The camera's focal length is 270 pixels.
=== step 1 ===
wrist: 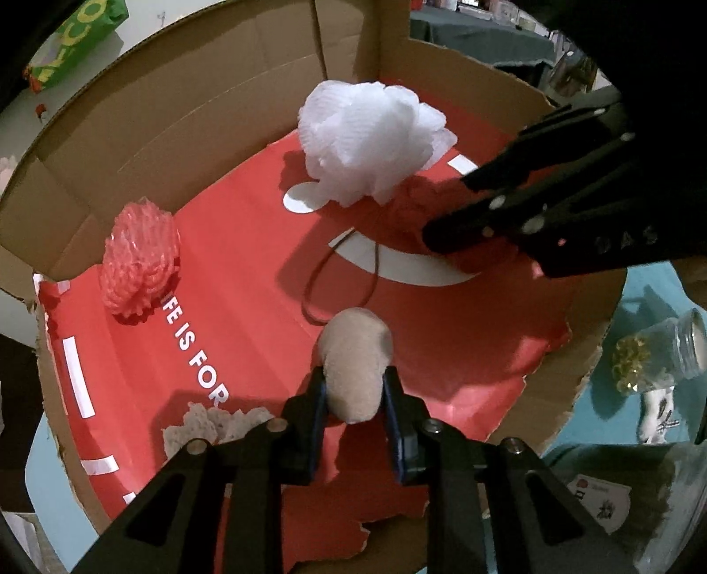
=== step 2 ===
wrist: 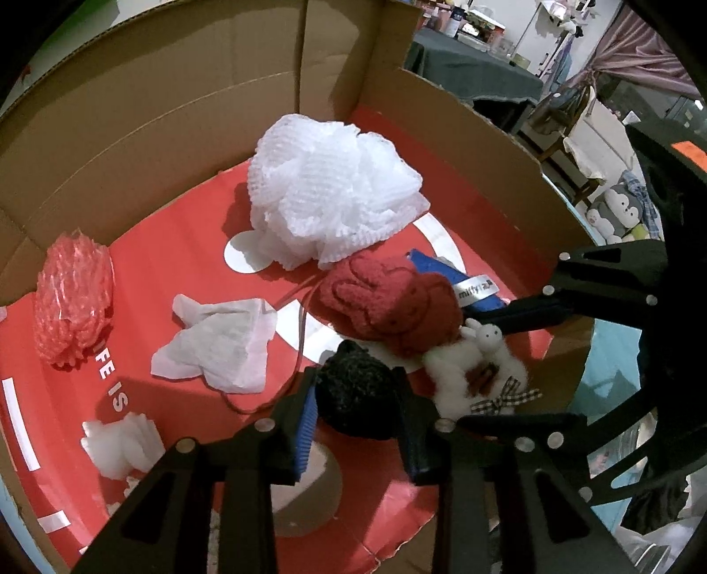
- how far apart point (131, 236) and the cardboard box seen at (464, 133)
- about 24.4 centimeters
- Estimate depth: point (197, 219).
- about 15.1 centimeters
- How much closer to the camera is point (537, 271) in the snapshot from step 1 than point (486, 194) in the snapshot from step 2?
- 2.4 centimeters
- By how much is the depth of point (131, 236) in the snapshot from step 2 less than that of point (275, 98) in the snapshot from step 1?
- 2.3 centimeters
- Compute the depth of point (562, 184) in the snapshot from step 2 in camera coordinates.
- about 170.7 centimeters
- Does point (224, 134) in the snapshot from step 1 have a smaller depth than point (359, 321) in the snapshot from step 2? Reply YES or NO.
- NO
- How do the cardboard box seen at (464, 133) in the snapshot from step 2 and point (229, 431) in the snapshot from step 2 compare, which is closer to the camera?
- point (229, 431) in the snapshot from step 2
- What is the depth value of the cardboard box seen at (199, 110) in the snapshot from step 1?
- about 12.7 centimeters
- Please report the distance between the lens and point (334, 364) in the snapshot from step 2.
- about 11.1 centimeters
